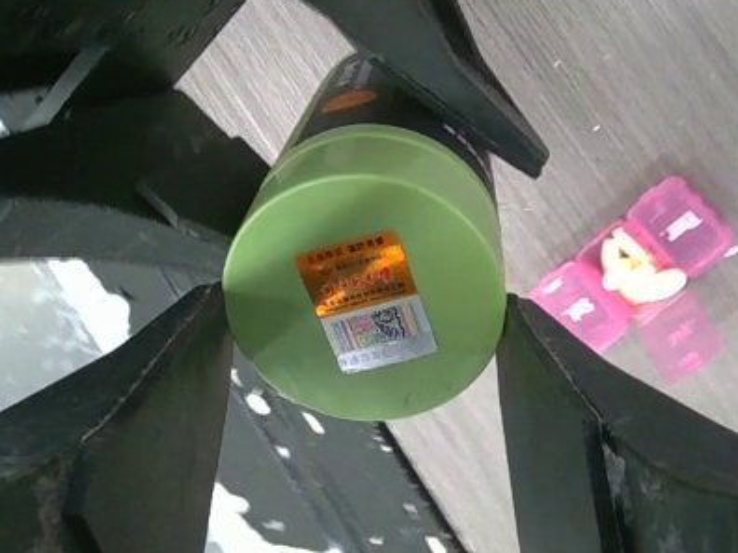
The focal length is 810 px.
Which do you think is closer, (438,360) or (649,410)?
(649,410)

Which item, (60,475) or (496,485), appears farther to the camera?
(496,485)

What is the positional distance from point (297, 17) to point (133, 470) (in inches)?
13.60

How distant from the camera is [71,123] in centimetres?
16.7

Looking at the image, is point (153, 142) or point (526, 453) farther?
point (153, 142)

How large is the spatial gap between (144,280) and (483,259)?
0.361 meters

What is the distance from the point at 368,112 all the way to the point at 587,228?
0.242m

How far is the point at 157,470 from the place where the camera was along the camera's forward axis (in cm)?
10.2

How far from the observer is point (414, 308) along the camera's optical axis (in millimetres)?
139

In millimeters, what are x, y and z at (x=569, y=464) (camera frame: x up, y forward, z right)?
(-21, 93, 23)

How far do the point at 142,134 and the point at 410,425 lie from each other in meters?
0.278

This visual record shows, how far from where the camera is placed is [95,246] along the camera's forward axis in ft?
0.533

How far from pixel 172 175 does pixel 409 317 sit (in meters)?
0.069

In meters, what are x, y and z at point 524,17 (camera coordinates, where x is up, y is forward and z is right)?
(0.120, 0.363, 0.072)

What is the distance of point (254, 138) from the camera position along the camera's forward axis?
1.394 ft

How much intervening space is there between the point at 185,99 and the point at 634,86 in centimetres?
22.3

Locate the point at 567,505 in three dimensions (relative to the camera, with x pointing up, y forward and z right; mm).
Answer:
(-26, 95, 23)

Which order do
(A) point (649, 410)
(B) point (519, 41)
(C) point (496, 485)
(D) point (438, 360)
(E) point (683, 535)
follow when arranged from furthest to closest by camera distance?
1. (C) point (496, 485)
2. (B) point (519, 41)
3. (D) point (438, 360)
4. (A) point (649, 410)
5. (E) point (683, 535)

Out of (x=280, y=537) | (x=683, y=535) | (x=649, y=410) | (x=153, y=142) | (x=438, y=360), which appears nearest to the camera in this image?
(x=683, y=535)

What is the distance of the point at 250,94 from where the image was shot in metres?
0.420

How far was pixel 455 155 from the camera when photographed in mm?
151

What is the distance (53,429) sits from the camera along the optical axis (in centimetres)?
8.4

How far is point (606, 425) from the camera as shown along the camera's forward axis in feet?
0.278
